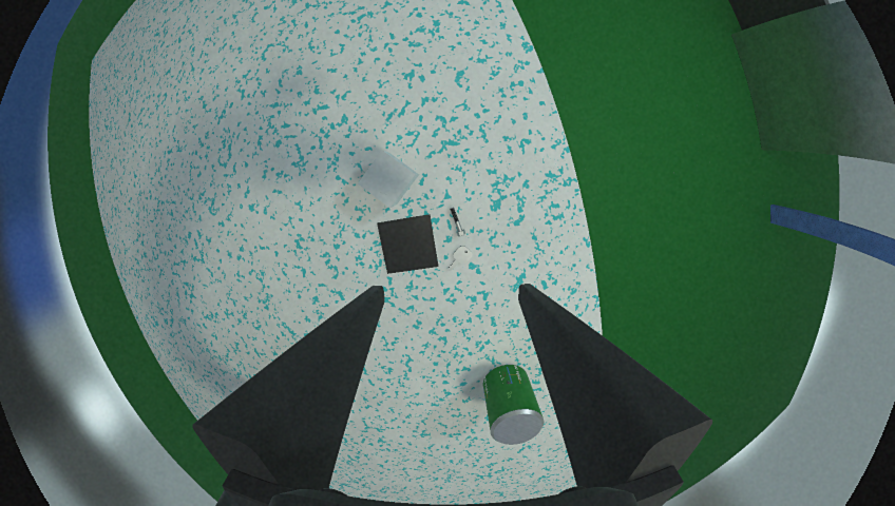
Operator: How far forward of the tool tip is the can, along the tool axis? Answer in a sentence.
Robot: The approach-axis offset between the TCP and the can is 13.5 centimeters.
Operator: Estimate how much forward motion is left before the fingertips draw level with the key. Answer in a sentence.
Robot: Along the tool axis, the key sits beyond the tool tip by 23.1 centimeters.
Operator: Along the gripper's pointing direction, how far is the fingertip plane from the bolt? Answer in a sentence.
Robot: The along-axis distance from the fingertips to the bolt works out to 22.8 centimeters.
